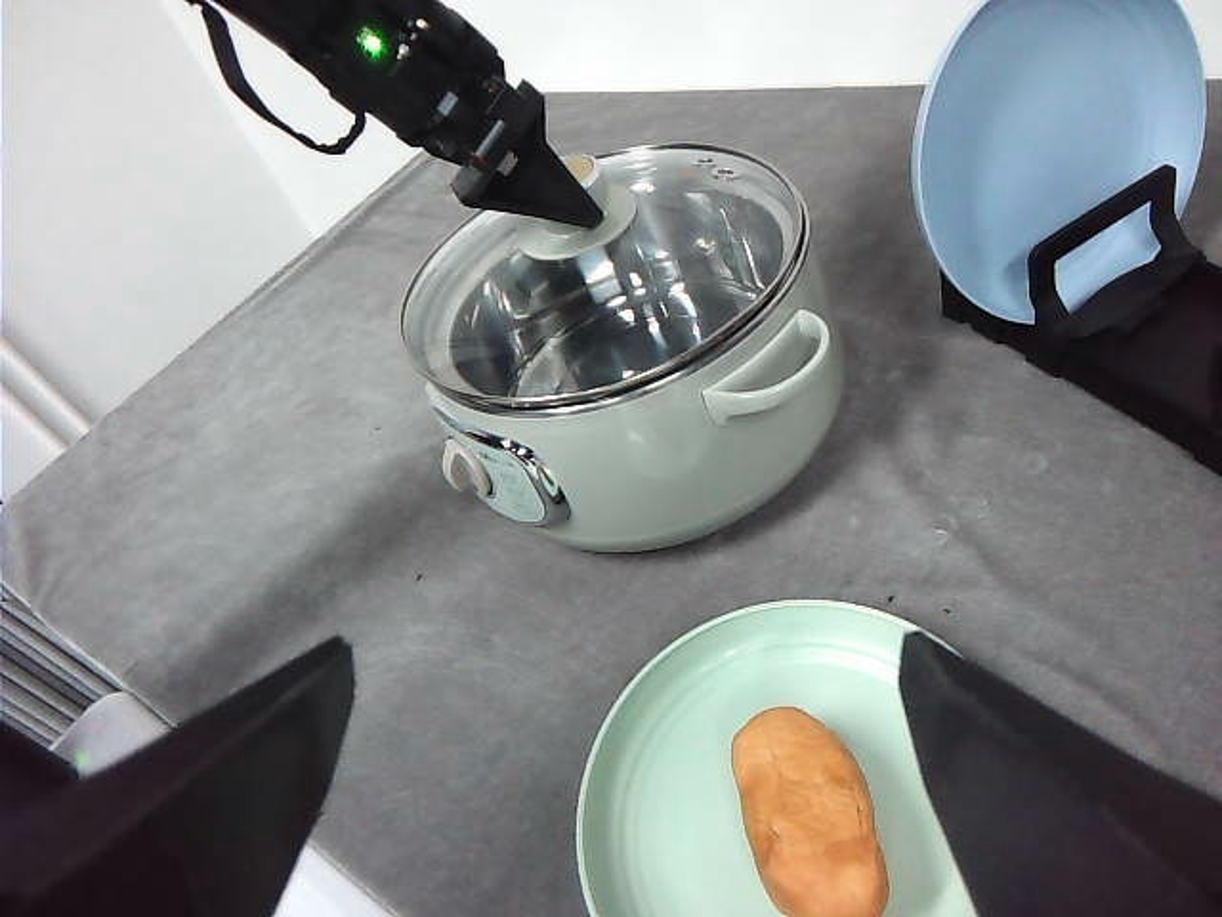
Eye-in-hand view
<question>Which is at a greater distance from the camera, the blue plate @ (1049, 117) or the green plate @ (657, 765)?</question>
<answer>blue plate</answer>
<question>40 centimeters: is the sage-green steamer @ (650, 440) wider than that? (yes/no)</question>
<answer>no</answer>
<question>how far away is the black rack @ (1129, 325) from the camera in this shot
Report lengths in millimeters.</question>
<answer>509</answer>
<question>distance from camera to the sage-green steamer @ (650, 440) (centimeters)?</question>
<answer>43.5</answer>
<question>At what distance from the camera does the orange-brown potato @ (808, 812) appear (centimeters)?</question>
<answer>33.9</answer>
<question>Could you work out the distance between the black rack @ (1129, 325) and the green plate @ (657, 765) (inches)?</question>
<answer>14.6</answer>
